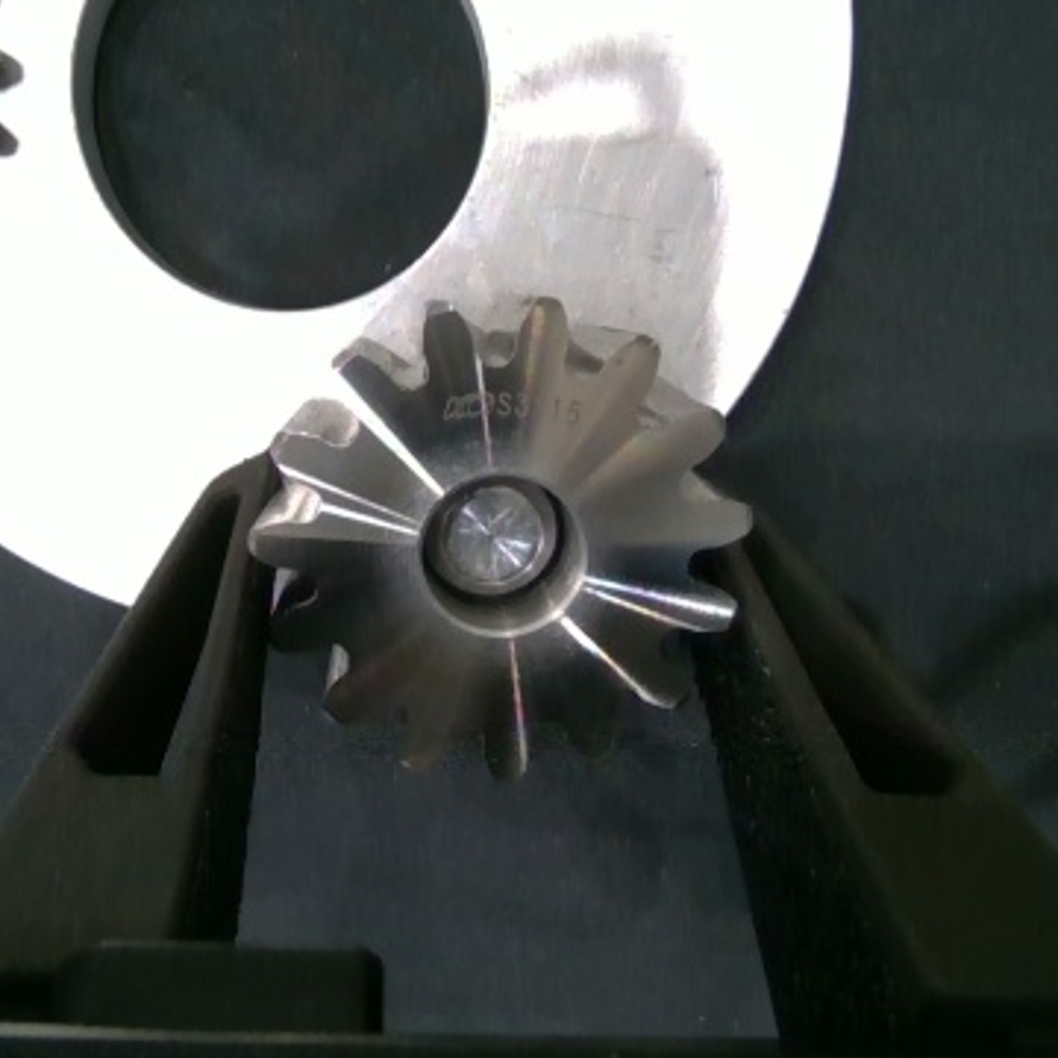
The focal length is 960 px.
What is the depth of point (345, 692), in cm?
10.0
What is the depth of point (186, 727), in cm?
7.9
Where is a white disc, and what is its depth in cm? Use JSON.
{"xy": [63, 383], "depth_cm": 13.0}
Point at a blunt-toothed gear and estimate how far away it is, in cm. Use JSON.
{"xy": [489, 533], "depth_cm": 9.7}
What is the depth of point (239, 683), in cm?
8.9
